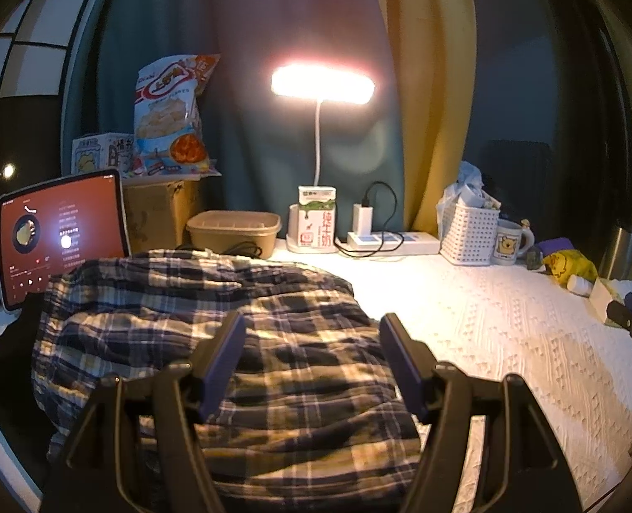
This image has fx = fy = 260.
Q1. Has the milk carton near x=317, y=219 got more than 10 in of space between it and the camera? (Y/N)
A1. Y.

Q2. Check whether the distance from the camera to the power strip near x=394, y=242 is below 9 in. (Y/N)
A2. N.

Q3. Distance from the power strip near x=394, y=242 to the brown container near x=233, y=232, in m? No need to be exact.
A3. approx 0.29 m

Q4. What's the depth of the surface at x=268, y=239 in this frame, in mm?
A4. It's roughly 418 mm from the lens.

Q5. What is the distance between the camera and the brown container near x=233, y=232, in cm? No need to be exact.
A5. Roughly 40 cm from the viewpoint.

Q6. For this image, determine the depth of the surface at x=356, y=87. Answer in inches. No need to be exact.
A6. 13 in from the camera.

